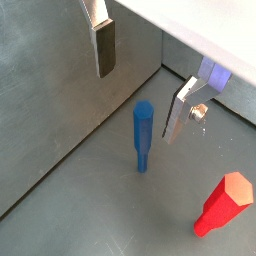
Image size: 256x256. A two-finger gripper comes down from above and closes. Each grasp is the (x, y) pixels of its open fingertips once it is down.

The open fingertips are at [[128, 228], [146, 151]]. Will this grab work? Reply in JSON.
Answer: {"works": false, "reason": "misses"}

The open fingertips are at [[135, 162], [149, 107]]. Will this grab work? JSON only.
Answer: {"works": true}

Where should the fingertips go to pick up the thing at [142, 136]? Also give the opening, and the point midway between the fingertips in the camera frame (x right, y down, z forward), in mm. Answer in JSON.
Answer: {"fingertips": [[125, 131], [160, 133]], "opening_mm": 44, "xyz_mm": [22, 3, 194]}

